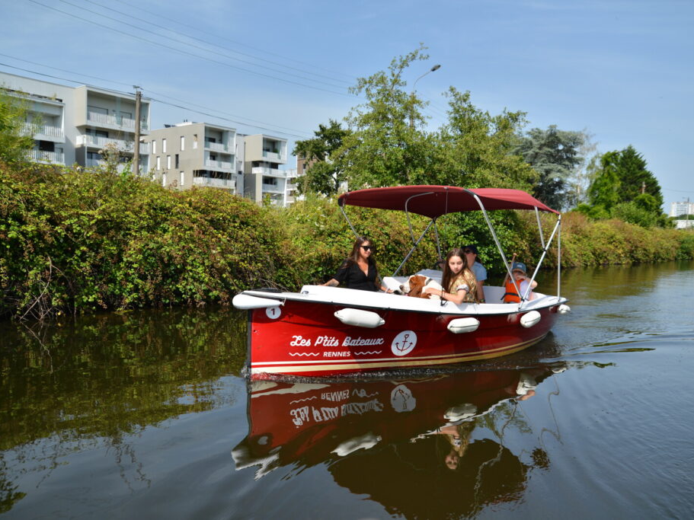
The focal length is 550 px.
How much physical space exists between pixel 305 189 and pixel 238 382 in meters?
11.4

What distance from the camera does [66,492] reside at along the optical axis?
3.64m

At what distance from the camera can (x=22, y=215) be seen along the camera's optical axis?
870cm

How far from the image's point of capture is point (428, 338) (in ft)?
21.8

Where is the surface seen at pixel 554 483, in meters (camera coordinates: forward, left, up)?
(4.01, -1.52, -1.64)

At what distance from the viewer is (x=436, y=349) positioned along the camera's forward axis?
22.4ft

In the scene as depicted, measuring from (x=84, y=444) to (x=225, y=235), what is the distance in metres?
7.41

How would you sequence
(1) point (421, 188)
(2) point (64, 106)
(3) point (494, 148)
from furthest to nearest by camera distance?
(2) point (64, 106), (3) point (494, 148), (1) point (421, 188)

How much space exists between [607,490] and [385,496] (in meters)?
1.60

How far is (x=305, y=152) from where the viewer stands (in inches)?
1804

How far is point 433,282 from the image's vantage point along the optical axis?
720 cm

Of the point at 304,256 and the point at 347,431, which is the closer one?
the point at 347,431

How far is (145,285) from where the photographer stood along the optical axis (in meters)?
10.4

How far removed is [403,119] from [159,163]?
157 ft

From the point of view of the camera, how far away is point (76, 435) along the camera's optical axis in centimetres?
455

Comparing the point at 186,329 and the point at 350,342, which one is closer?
the point at 350,342

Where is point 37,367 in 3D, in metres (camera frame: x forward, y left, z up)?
(6.51, 3.71, -1.29)

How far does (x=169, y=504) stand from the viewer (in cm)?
351

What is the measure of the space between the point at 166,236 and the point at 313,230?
145 inches

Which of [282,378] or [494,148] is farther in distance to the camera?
[494,148]

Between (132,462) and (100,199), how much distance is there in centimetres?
731

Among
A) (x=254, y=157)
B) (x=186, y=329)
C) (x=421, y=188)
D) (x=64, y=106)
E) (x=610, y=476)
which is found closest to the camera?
(x=610, y=476)

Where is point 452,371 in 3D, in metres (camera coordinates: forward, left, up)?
(7.11, -1.37, -1.44)
